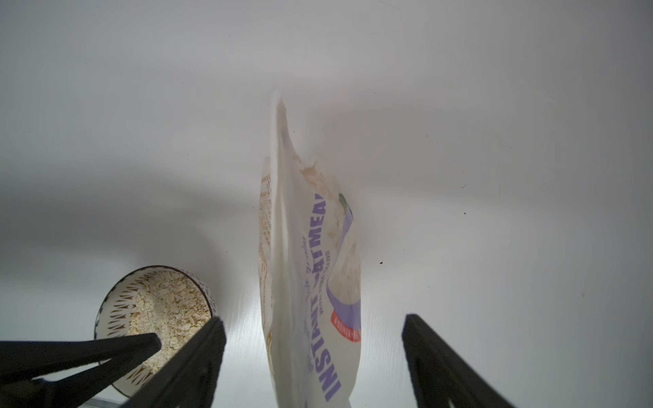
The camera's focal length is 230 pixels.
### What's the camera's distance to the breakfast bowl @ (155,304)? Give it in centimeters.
25.5 centimeters, roughly.

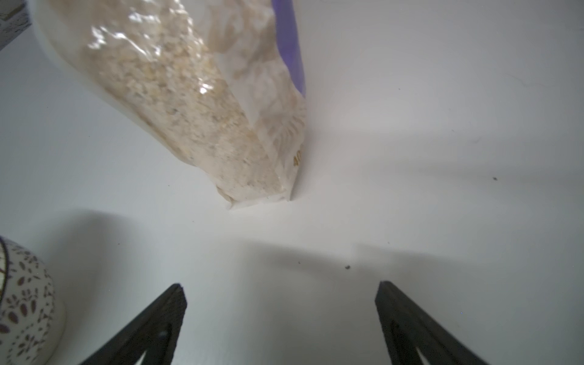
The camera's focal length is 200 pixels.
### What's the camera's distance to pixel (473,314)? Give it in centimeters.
11.1 centimeters, roughly.

